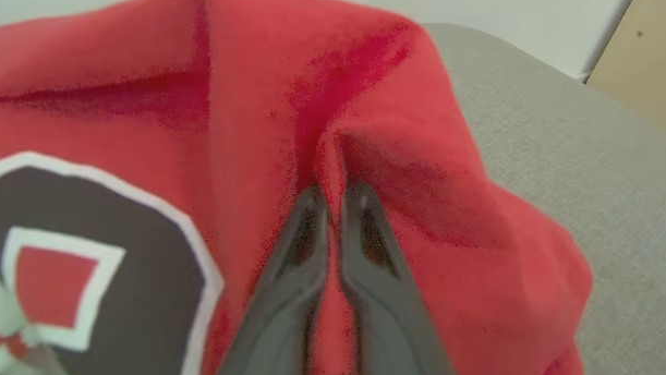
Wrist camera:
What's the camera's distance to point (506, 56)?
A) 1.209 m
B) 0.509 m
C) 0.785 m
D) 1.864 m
B
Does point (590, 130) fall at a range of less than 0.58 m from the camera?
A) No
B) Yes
B
